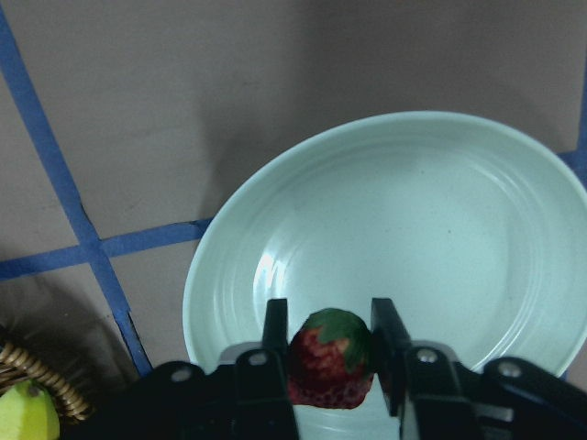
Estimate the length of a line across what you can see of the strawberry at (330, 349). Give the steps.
Real size ≈ 3.0 cm
Opposite edges: (330, 308), (330, 407)
Size in pixels = 407 - 308 = 99 px
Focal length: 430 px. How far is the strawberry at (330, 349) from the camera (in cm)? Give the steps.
Depth = focal length · real size / size in pixels = 430 · 3.0 / 99 = 13.0 cm
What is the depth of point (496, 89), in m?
0.18
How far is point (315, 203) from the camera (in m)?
0.19
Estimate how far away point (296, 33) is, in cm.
17.1
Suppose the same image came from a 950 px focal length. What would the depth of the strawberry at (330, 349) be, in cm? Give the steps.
Depth = focal length · real size / size in pixels = 950 · 3.0 / 99 = 28.8 cm
